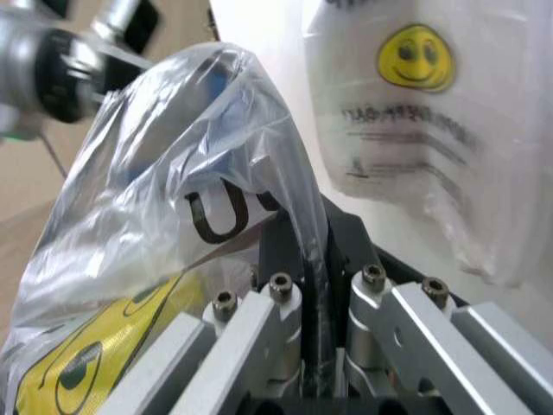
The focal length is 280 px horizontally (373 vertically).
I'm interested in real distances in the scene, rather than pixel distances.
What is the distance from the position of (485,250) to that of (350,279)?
0.31 metres

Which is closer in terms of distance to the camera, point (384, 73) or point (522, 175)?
point (522, 175)

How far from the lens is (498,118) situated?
26.7 cm

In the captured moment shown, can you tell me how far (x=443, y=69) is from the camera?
0.32m

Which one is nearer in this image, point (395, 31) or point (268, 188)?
point (268, 188)

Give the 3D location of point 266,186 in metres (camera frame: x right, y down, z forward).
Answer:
(-0.003, -0.007, 0.113)

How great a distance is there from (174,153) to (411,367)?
112 mm

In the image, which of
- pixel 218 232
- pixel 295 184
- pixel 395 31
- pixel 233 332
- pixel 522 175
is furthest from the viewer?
pixel 395 31

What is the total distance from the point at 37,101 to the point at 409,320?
0.34 meters

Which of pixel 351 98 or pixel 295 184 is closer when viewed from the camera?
pixel 295 184

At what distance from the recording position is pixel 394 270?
569 millimetres

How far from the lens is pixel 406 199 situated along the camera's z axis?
16.94 inches

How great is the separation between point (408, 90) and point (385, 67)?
0.04m

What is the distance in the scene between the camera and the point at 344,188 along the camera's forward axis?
484 mm

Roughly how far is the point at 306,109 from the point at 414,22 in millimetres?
322

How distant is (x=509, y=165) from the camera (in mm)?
266

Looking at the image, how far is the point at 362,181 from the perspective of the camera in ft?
1.50

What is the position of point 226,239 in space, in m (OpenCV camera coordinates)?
(-0.022, 0.010, 0.131)

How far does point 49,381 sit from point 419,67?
0.42m

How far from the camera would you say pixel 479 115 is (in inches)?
11.41

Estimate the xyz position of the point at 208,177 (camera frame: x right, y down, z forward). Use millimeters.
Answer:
(-29, -11, 125)

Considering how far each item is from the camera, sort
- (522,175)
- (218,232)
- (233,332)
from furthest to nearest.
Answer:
(522,175) > (218,232) > (233,332)

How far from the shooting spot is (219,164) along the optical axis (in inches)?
4.73
